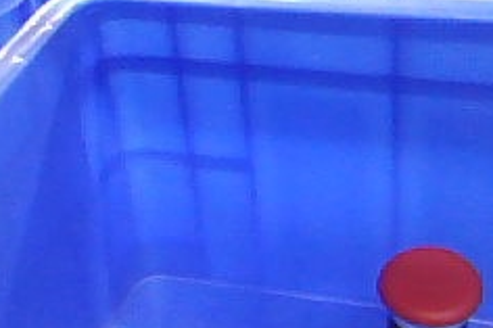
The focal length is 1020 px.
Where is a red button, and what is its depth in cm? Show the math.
Pixel: (431, 285)
Edge pixels: (379, 287), (481, 287)
Apparent size = 481 − 379 = 102 px
Physical size ≈ 3.6 cm
Depth = focal length × physical size ÷ apparent size = 1020 × 3.6 ÷ 102 = 36.0 cm
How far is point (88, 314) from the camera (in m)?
0.456
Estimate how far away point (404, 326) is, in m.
0.377
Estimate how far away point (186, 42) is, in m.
0.416
